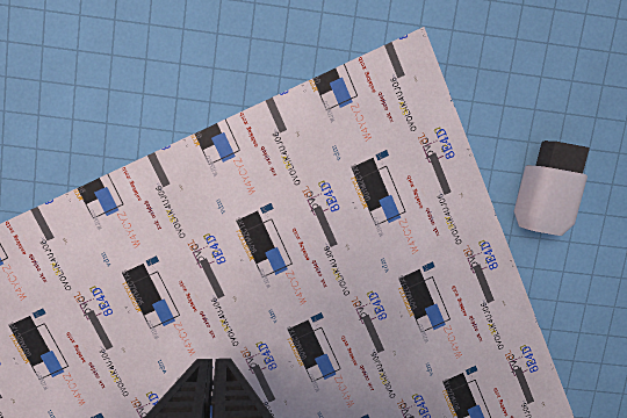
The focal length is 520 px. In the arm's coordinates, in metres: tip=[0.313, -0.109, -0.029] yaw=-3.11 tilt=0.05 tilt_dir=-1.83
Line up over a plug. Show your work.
Plug: pixel (552, 188)
Spot straight below the gripper: (218, 304)
Error right in the image ≈ 0.139 m
Error up in the image ≈ 0.054 m
Image right, in the arm's axes = (cos(yaw), sin(yaw)) = (cos(-3.11), sin(-3.11)) = (-1.000, -0.032)
Image up, in the arm's axes = (-sin(yaw), cos(yaw)) = (0.032, -1.000)
Move = error right × image right + error up × image up = 0.139 × (-1.000, -0.032) + 0.054 × (0.032, -1.000) = (-0.137, -0.058) m
Target = tip + move = (0.313, -0.109) + (-0.137, -0.058) = (0.176, -0.167) m
Distance to move = √((-0.137)² + (-0.058)²) = 0.149 m
Already lined up (within 0.02 m)? 0.149 ≥ 0.02, so no
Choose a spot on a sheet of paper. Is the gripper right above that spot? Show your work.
Sheet of paper: pixel (246, 264)
Spot straight below the gripper: (218, 304)
Error right in the image ≈ 0.014 m
Error up in the image ≈ 0.019 m
Image right, in the arm's axes = (cos(yaw), sin(yaw)) = (cos(-3.11), sin(-3.11)) = (-1.000, -0.032)
Image up, in the arm's axes = (-sin(yaw), cos(yaw)) = (0.032, -1.000)
Move = error right × image right + error up × image up = 0.014 × (-1.000, -0.032) + 0.019 × (0.032, -1.000) = (-0.013, -0.019) m
Target = tip + move = (0.313, -0.109) + (-0.013, -0.019) = (0.300, -0.128) m
Distance to move = √((-0.013)² + (-0.019)²) = 0.023 m
Lined up (within 0.02 m)? 0.023 ≥ 0.02, so no
